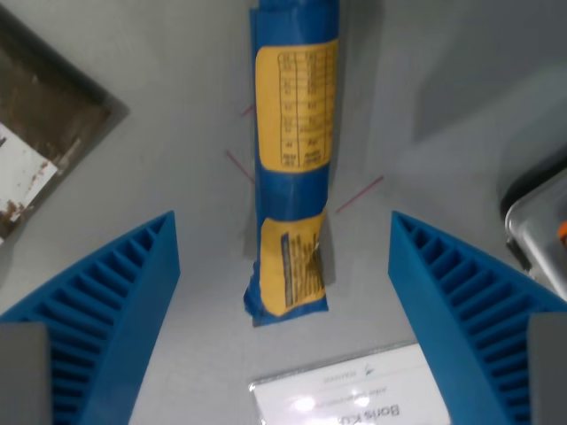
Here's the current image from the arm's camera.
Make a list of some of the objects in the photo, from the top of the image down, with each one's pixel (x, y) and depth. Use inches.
1. blue plastic wrapper: [295, 42]; 7.8 in
2. metal tin: [532, 224]; 9.6 in
3. white name badge: [398, 386]; 11.8 in

